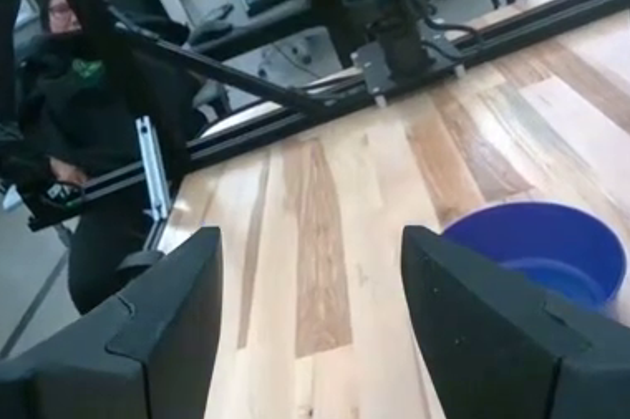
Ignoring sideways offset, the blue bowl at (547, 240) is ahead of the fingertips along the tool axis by 22.4cm.
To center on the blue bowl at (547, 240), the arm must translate right.
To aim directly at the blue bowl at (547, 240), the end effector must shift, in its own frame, down.
